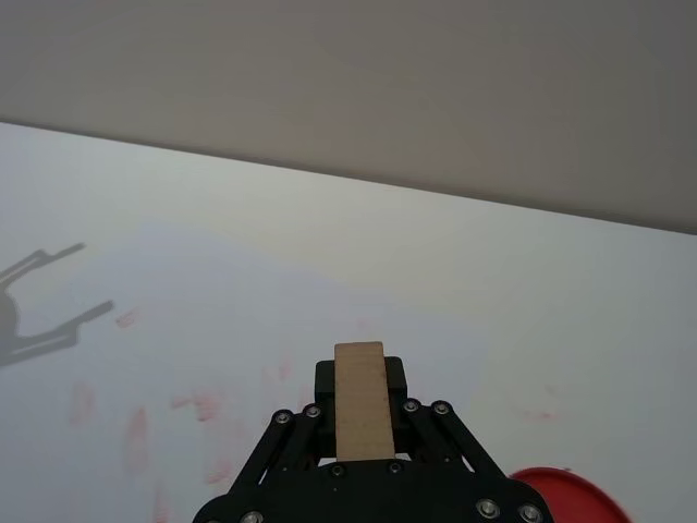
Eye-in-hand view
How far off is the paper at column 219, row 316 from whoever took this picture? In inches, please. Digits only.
11.6
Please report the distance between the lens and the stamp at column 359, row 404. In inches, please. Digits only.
5.8
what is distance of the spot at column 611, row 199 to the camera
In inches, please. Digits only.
13.1
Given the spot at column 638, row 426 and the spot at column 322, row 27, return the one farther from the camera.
spot at column 322, row 27
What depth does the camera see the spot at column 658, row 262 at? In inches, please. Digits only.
11.8
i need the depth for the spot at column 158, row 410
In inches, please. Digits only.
9.5
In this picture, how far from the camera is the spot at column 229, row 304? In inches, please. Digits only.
11.9
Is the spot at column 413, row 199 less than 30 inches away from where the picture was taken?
yes
